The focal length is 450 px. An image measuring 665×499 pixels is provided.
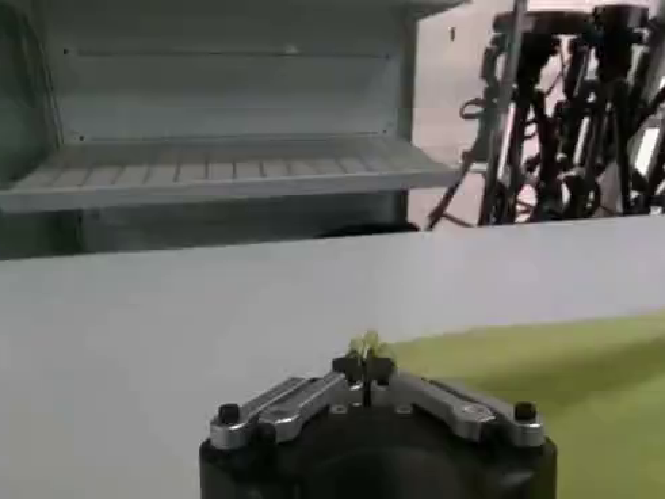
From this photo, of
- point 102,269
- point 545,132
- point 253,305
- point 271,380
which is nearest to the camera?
point 271,380

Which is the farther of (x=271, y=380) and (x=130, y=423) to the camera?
(x=271, y=380)

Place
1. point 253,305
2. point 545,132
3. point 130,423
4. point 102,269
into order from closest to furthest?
1. point 130,423
2. point 253,305
3. point 102,269
4. point 545,132

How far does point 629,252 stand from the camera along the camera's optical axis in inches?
18.96

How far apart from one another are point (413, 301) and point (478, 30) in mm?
1154

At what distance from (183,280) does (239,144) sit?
0.797 m

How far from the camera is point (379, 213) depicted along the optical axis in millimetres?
1358

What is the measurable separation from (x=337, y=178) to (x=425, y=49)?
55.0 cm

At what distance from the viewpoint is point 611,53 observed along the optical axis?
3.788 feet

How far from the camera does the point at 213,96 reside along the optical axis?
1142 mm

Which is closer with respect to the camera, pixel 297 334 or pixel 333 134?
pixel 297 334

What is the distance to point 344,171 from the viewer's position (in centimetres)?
97.0

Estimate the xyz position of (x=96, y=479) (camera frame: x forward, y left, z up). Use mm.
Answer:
(223, 119, -116)

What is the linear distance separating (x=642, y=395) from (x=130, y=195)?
83.3cm

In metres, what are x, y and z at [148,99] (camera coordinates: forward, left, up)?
(1.109, 0.456, 0.370)

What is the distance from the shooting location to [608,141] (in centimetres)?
133.8

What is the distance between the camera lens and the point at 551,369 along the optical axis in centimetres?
27.0

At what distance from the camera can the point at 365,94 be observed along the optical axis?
122.8cm

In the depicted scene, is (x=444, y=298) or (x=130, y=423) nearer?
(x=130, y=423)

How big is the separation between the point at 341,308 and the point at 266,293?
0.227ft

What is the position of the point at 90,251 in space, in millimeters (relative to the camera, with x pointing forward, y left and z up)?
(1186, 645, -5)

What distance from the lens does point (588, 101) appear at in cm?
113.1

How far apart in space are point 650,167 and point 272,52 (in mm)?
1191
